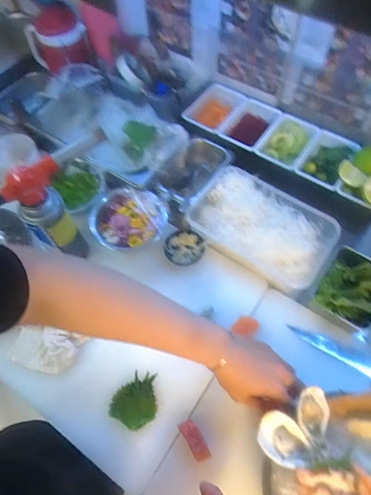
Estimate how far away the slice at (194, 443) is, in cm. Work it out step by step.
Edges: (184, 421), (206, 460)
Physical size: about 6.5 cm
Apparent size = sqrt((206 - 184)^2 + (460 - 421)^2) = 45 px
Focal length: about 340 px
Distance = focal length * physical size / apparent size = 340 * 6.5 / 45 = 49.1 cm
